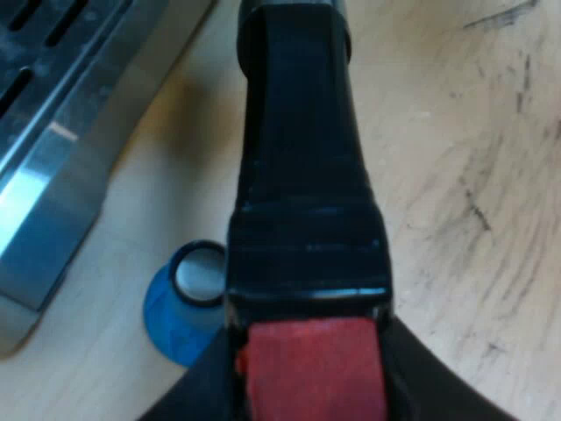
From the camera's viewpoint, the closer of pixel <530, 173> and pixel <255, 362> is pixel <255, 362>.
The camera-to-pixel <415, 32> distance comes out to 31.4 cm.
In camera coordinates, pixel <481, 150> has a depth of 29.2 cm.
